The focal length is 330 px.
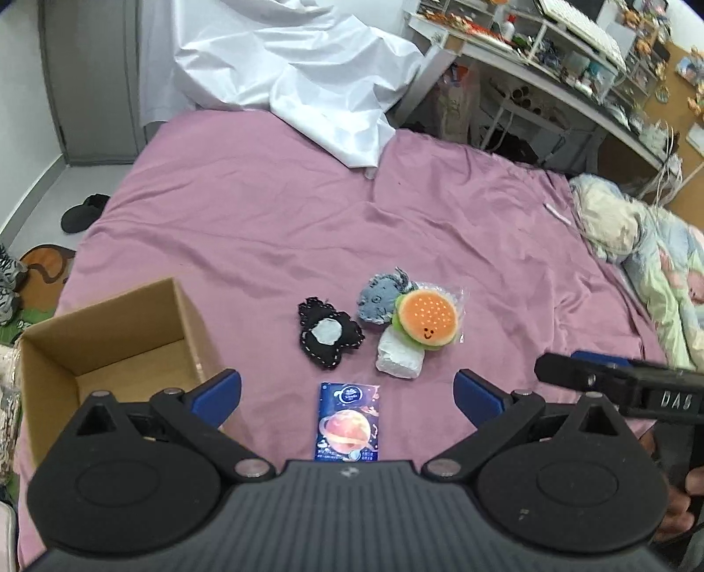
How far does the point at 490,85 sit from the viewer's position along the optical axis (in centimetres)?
83.8

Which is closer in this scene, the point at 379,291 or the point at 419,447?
the point at 419,447

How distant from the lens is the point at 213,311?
30.7cm

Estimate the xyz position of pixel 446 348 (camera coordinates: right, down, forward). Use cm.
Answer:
(10.2, 5.8, 32.7)

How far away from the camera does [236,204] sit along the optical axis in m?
0.40

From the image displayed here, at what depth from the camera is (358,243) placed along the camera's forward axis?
1.295ft

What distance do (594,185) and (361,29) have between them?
64.4cm

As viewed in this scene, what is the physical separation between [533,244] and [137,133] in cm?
138.3

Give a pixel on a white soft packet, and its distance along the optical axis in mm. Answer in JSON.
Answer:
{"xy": [401, 357], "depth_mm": 283}

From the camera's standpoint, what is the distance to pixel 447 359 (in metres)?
0.32

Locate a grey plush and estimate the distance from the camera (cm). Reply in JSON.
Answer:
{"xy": [379, 297], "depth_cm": 32.2}

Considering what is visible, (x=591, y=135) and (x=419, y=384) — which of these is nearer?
(x=419, y=384)

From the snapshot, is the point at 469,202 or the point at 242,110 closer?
the point at 469,202

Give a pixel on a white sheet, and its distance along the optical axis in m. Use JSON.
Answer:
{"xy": [286, 75], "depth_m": 0.558}

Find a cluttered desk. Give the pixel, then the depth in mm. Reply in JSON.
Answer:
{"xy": [550, 53], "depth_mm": 672}

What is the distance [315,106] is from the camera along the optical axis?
23.09 inches

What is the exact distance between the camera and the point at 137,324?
0.751 ft

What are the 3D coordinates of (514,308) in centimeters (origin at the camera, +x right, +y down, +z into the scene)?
(19.5, 1.8, 35.0)

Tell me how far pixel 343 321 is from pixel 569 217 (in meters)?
0.56

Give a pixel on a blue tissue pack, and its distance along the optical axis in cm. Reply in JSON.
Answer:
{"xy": [349, 421], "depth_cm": 25.7}

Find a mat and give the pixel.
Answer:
(40, 273)

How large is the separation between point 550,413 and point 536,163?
4.063ft

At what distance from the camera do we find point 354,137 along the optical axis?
51.6 centimetres
